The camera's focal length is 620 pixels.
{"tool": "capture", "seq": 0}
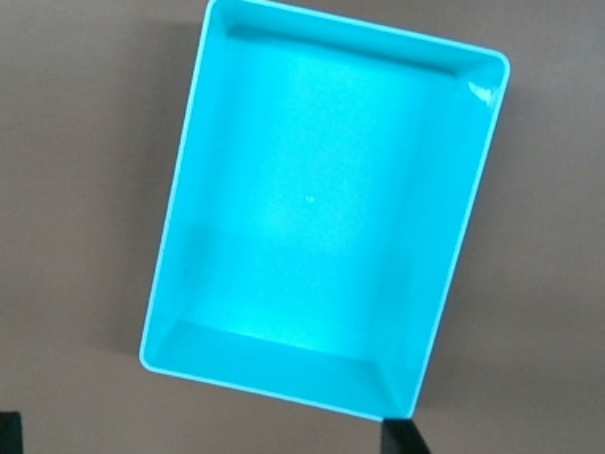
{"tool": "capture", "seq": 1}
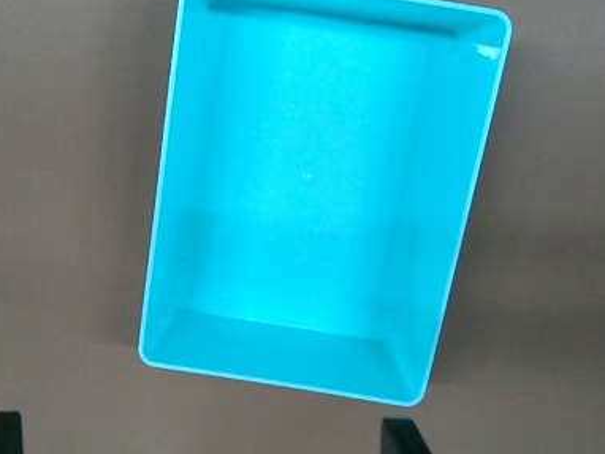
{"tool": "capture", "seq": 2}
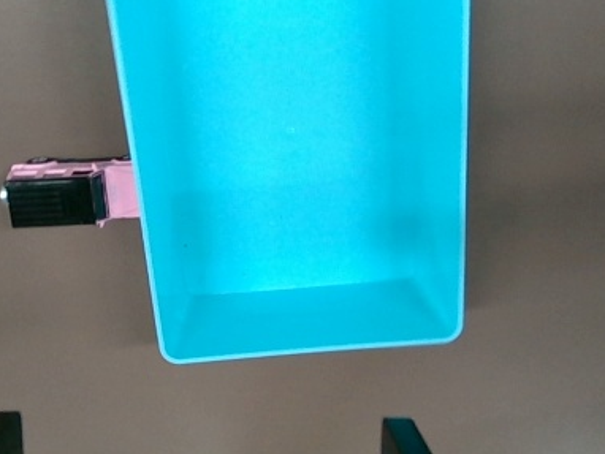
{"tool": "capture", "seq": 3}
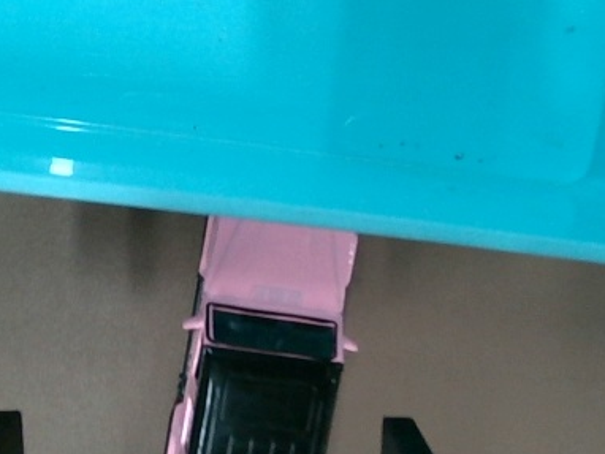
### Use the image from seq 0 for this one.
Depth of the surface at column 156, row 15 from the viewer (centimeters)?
55.8

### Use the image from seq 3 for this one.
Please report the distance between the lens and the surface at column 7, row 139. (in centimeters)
15.4

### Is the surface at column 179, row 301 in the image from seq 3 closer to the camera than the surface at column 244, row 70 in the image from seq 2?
yes

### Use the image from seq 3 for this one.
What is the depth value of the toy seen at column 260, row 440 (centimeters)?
17.8

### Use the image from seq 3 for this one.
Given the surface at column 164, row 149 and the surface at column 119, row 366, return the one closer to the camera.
surface at column 164, row 149

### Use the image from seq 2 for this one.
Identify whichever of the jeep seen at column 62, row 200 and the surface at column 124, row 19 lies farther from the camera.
jeep seen at column 62, row 200

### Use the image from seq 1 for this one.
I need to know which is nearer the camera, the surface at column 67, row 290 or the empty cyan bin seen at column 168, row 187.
empty cyan bin seen at column 168, row 187

